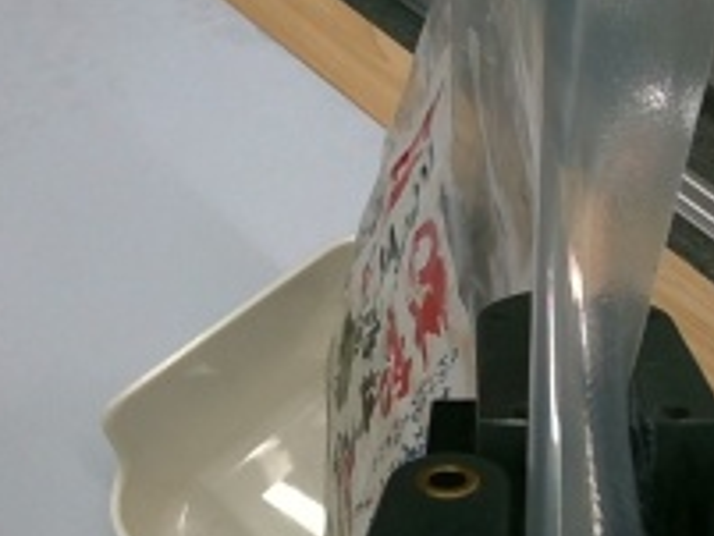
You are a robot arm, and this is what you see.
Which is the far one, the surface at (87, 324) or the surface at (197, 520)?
The surface at (87, 324).

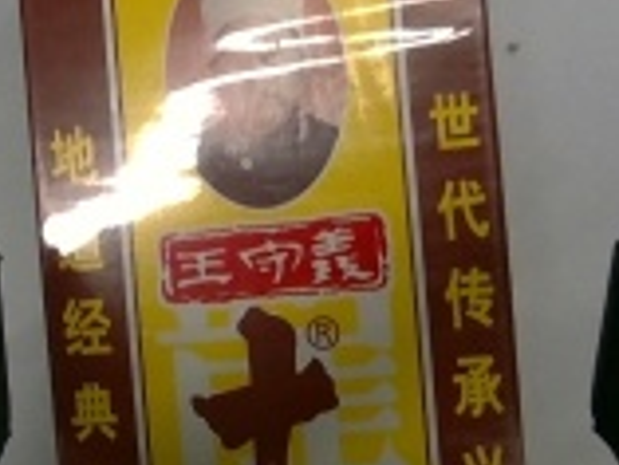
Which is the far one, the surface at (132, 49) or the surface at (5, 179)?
The surface at (5, 179).

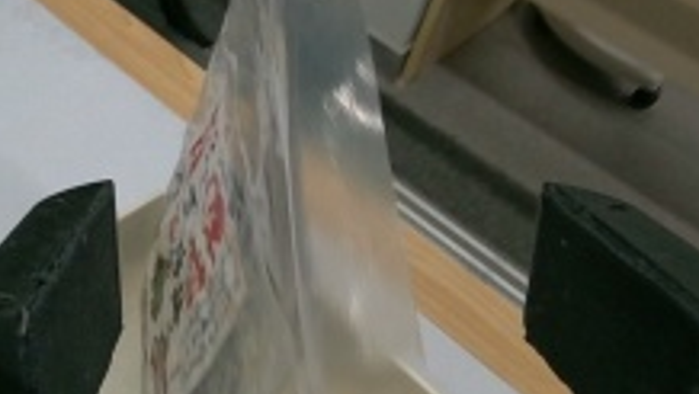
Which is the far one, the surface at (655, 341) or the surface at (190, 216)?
The surface at (190, 216).

